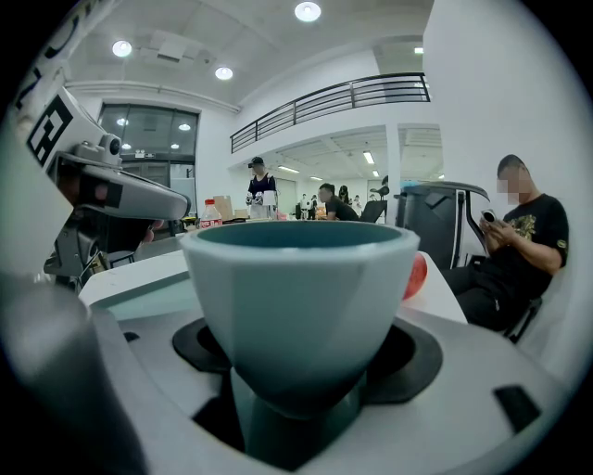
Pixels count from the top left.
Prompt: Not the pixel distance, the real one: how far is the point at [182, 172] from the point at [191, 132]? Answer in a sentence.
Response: The distance separating the point at [182, 172] and the point at [191, 132] is roughly 1.54m.

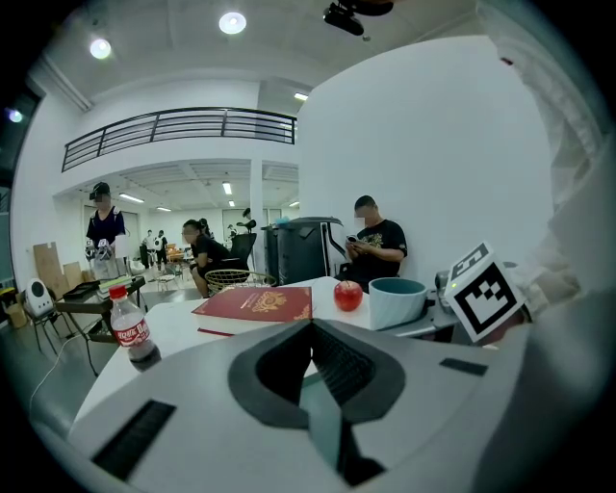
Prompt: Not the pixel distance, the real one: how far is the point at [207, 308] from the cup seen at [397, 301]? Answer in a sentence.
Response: The distance separating the point at [207, 308] and the cup seen at [397, 301] is roughly 0.38m.

